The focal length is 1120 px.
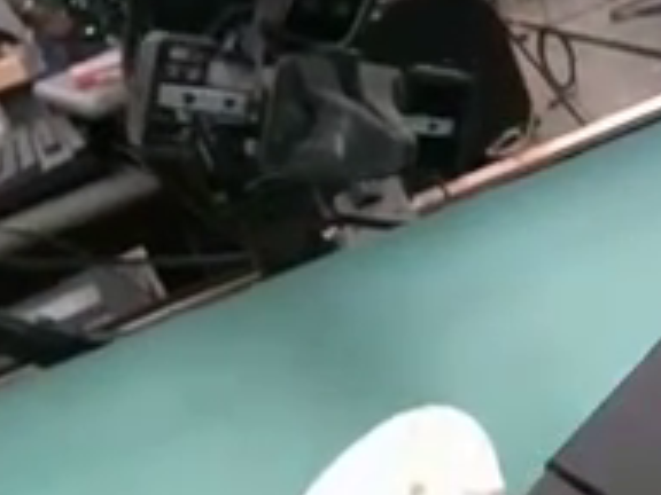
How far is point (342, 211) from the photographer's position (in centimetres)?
81.7

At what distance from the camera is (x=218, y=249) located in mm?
851

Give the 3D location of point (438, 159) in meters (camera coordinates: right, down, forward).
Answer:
(0.062, -0.050, 0.633)

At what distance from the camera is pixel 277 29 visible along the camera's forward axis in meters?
0.584

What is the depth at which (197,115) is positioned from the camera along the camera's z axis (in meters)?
0.572

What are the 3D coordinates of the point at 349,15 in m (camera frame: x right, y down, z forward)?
(0.011, -0.122, 0.595)

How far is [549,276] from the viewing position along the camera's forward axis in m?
0.632

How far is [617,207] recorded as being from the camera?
69.0cm

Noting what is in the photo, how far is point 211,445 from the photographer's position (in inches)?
23.88

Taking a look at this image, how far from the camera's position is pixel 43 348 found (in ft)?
2.742

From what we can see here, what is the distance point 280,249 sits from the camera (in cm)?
80.0
